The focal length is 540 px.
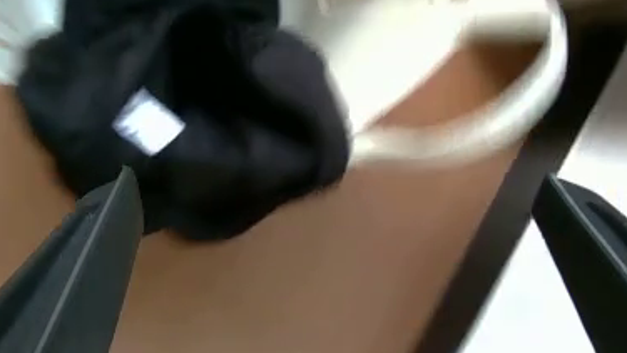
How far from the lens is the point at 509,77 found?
32.03 inches

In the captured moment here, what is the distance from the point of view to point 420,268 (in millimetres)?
802

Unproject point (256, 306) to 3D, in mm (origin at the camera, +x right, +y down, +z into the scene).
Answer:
(-76, 175, 706)

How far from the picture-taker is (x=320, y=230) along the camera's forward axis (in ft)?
2.406

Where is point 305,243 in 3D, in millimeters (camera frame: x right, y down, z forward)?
(-12, 92, 726)

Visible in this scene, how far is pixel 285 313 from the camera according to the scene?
72.3 cm

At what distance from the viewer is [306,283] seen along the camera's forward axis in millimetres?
733

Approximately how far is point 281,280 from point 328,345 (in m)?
0.126

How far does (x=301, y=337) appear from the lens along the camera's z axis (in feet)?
2.415

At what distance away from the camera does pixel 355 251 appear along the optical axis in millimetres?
758

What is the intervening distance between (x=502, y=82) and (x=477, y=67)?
0.164ft

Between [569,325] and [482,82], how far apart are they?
367mm

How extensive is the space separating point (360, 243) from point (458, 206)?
7.05 inches

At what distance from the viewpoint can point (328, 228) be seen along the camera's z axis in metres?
0.738

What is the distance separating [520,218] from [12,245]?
2.081 ft

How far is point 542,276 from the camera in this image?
0.663m

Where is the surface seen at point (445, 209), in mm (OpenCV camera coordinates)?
(200, 52, 819)
